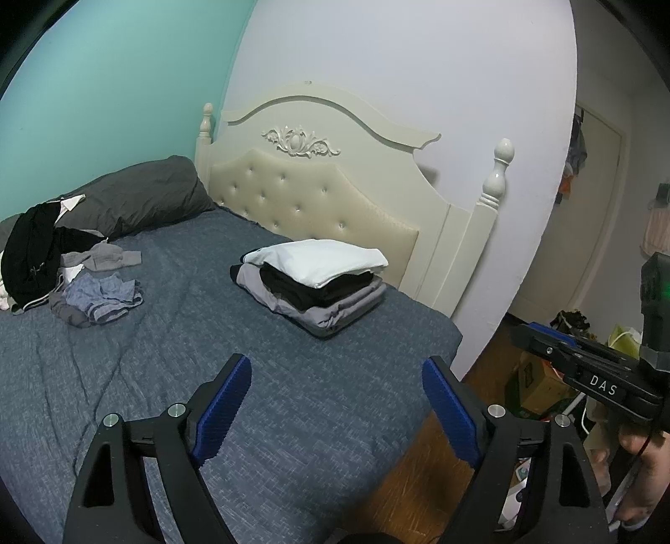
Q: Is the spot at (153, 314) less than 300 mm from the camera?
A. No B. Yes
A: A.
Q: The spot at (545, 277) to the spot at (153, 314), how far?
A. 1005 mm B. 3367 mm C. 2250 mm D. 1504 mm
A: C.
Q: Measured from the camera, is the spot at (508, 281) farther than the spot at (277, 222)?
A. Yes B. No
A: B.
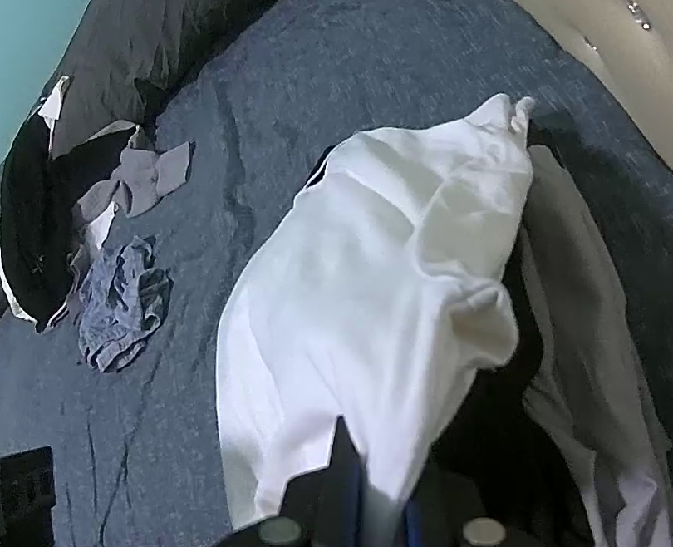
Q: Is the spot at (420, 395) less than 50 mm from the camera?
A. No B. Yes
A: A.
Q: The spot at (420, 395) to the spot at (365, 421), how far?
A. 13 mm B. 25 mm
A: A.
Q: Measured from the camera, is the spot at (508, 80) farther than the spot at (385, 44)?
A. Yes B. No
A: B.
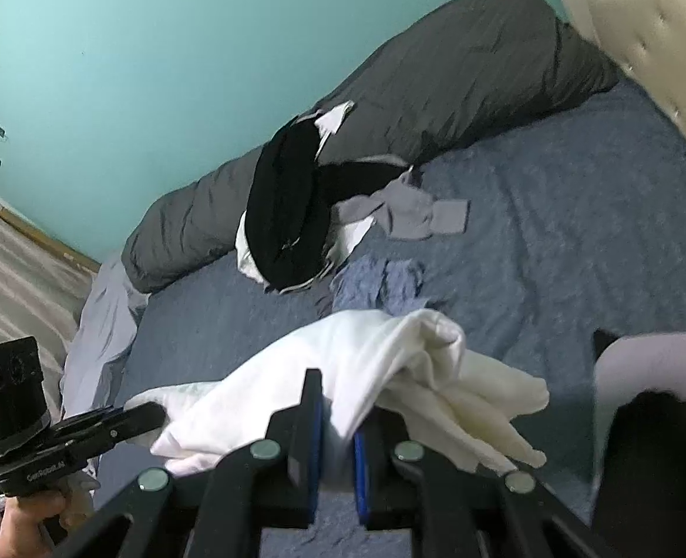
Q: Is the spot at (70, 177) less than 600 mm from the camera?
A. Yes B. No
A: B.
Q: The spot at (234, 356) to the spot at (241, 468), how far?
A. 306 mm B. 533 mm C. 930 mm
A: C.
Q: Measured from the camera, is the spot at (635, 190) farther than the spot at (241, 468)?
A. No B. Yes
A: B.
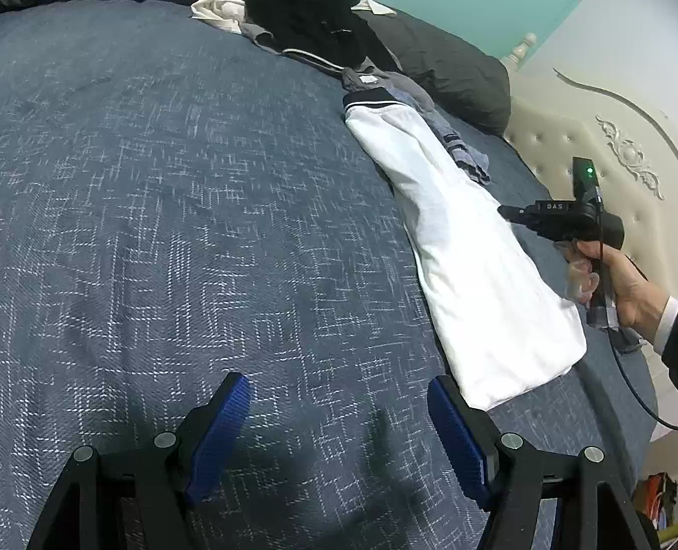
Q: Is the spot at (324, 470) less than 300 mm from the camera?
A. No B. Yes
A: B.
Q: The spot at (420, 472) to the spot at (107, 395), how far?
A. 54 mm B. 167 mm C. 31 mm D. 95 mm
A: B.
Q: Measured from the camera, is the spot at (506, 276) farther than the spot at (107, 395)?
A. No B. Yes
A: B.
